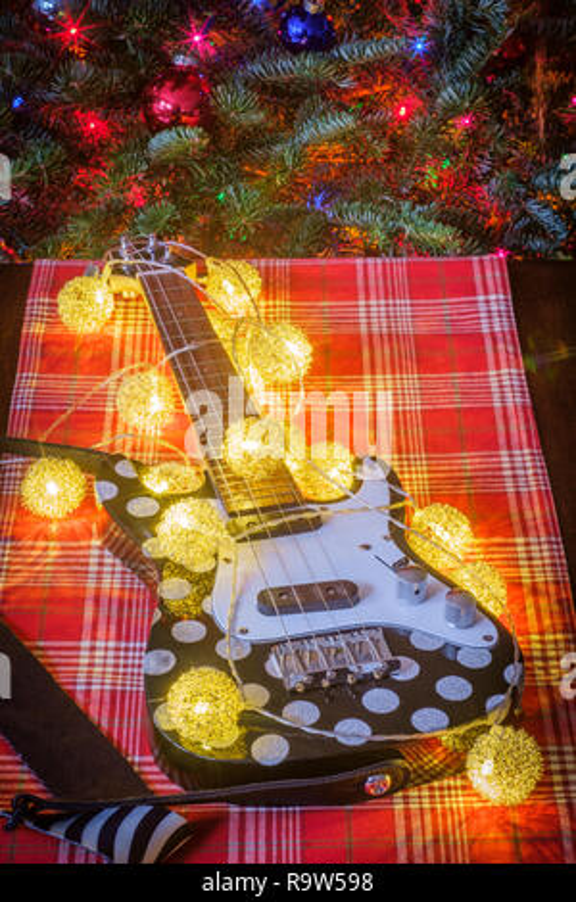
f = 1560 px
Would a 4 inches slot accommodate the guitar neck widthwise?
yes

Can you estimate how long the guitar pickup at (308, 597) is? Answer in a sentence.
I make the guitar pickup at (308, 597) about 2.7 inches.

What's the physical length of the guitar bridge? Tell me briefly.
3.1 inches or so.

